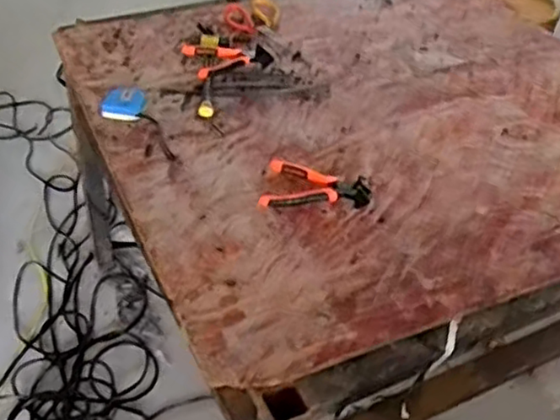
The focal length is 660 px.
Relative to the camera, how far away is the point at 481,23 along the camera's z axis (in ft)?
4.924

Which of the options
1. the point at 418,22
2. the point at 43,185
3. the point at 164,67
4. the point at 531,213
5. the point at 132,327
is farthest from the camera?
the point at 43,185

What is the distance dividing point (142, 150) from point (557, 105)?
2.591 ft

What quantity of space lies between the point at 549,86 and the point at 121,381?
46.02 inches

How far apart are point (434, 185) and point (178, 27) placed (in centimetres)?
66.3

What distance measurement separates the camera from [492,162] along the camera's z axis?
1.144 metres

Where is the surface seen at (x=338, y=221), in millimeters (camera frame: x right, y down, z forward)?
(89, 17, 1010)

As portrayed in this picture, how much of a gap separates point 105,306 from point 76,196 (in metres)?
0.422

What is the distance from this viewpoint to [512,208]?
1.067 meters

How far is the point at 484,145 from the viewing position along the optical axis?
117.2 centimetres

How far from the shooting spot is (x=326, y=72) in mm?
1299

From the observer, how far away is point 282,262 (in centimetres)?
93.6

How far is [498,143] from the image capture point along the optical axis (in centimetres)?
118.1

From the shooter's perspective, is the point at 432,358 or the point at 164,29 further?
the point at 164,29

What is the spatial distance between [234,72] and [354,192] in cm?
38.8

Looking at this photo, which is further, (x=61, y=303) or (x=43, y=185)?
(x=43, y=185)

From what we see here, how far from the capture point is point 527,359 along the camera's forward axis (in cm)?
107.2

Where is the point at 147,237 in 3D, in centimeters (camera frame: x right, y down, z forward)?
(-19.3, 4.0, 95.6)

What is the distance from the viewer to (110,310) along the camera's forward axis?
174.6 cm

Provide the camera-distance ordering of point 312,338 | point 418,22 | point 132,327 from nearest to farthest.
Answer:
point 312,338
point 418,22
point 132,327

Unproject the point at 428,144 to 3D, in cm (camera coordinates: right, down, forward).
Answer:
(26.0, -11.4, 116.6)

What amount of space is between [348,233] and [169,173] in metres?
0.304

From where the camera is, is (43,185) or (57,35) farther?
(43,185)
